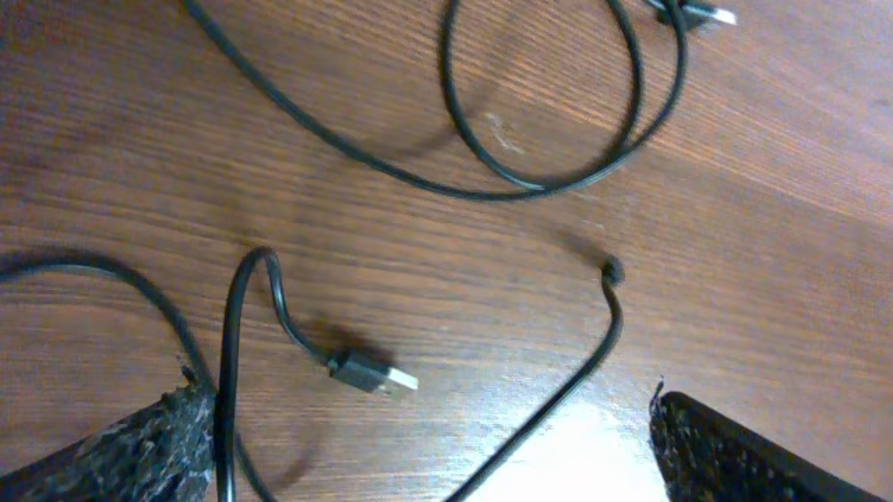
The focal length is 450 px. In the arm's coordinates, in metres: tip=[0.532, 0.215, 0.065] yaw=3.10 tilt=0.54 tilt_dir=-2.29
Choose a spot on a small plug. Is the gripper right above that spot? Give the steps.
Small plug: at (355, 370)
Going straight down, the gripper lands at: (372, 335)
Offset right in the picture ≈ -0.007 m
Offset up in the picture ≈ -0.011 m
Picture right, in the arm's axes = (cos(yaw), sin(yaw)) = (cos(3.10), sin(3.10)) = (-0.999, 0.042)
Picture up, in the arm's axes = (-sin(yaw), cos(yaw)) = (-0.042, -0.999)
Move = offset right × picture right + offset up × picture up = -0.007 × (-0.999, 0.042) + (-0.011) × (-0.042, -0.999) = (0.007, 0.011) m
Target = tip + move = (0.532, 0.215) + (0.007, 0.011) = (0.539, 0.226) m
Length of the move = √(0.007² + 0.011²) = 0.013 m
Lined up (within 0.02 m)? 0.013 < 0.02, so yes
